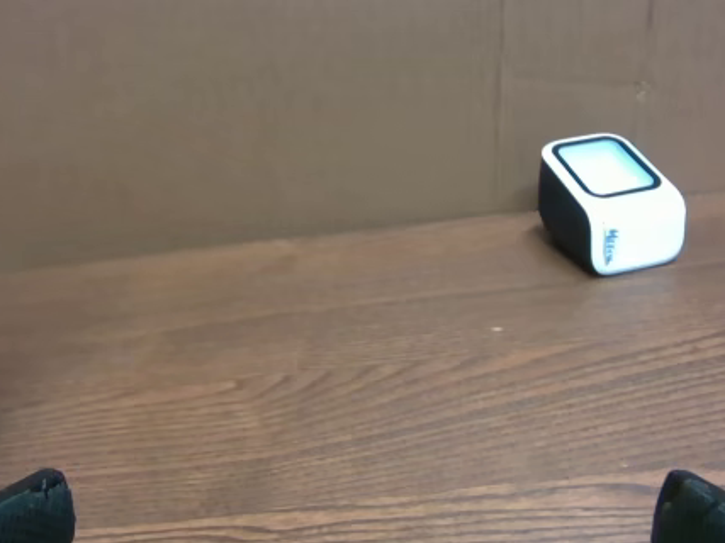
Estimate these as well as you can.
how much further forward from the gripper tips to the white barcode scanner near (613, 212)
37.3 cm
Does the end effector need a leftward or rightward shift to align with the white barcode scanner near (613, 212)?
right
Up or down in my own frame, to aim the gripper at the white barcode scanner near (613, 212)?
down
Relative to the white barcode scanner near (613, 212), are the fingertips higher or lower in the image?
lower
